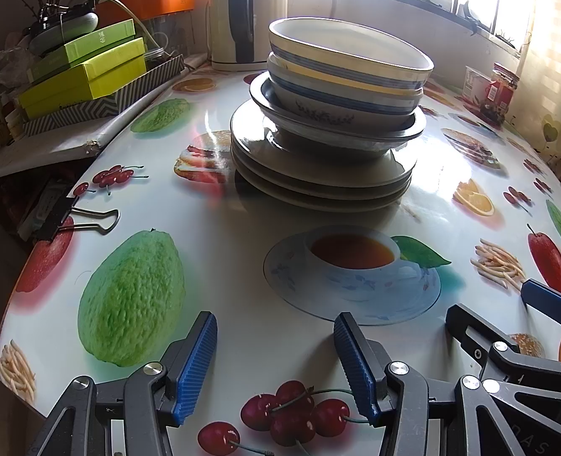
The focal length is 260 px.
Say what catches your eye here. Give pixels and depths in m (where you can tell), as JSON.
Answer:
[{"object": "white appliance", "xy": [242, 25]}, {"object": "tabletop", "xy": [258, 340], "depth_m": 0.117}, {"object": "black binder clip", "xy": [78, 218], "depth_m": 0.168}]

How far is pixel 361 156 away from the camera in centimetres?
15.9

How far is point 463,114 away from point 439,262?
398 mm

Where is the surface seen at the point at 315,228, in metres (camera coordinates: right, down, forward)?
(0.022, 0.000, 0.164)

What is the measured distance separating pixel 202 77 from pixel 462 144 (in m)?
0.41

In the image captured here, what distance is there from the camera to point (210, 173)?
0.20 m

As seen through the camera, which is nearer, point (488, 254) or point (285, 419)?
point (285, 419)

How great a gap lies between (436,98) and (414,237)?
414 mm

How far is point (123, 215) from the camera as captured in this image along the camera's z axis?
0.17 meters

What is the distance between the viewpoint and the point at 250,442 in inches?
3.31

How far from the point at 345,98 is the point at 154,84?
39.9 cm

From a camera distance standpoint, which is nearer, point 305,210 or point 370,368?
point 370,368

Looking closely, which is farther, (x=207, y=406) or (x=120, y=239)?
(x=120, y=239)

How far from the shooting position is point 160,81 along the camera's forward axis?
38.3cm

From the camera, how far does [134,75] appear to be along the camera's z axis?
351 millimetres

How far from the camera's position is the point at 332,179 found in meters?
0.15

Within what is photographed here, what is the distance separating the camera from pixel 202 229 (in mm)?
162

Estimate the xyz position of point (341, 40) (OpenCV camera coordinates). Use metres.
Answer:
(0.052, -0.160, 0.172)
